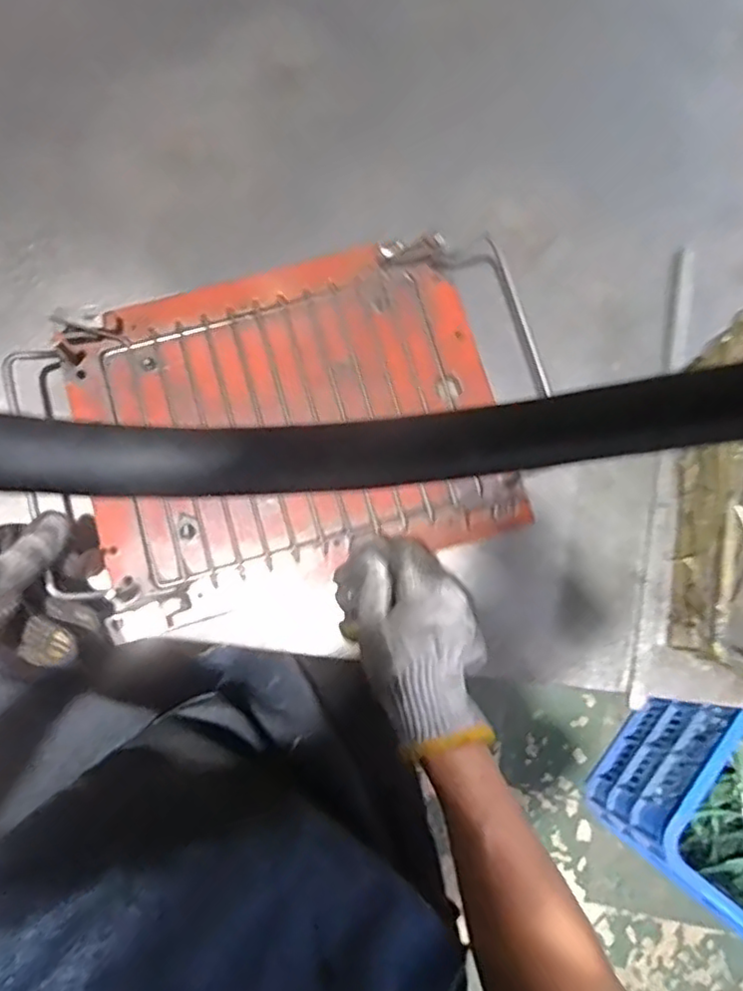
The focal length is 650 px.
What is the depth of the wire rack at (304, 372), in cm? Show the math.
Edges: (10, 407), (513, 284)
True size: about 38.0 cm
Size in the image = sqrt((513 - 10)^2 + (407 - 284)^2) = 518 px
Distance = focal length * true size / size in the image = 650 * 38.0 / 518 = 47.7 cm
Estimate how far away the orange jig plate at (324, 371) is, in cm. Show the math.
Edges: (95, 500), (493, 400)
True size: about 30.3 cm
Size in the image = sqrt((493 - 95)^2 + (500 - 400)^2) = 410 px
Distance = focal length * true size / size in the image = 650 * 30.3 / 410 = 48.0 cm
